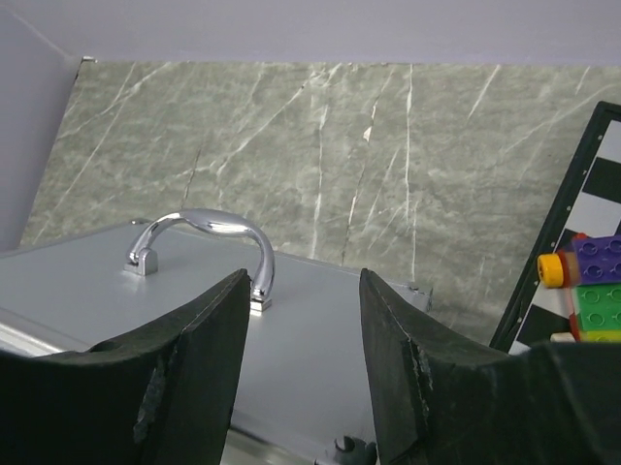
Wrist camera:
<question>How much farther off is pixel (539, 304) than pixel (147, 356)? Use cm.</question>
<answer>25.8</answer>
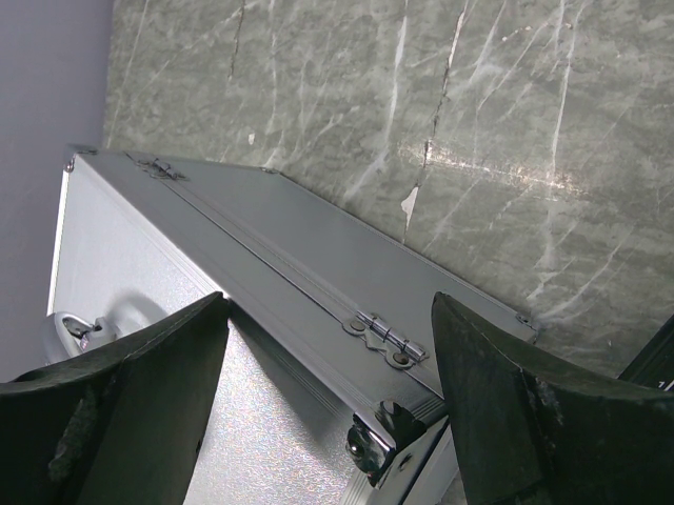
<question>How much farther off is pixel (301, 208) than pixel (520, 177)? Use cm.</question>
<answer>4.4</answer>
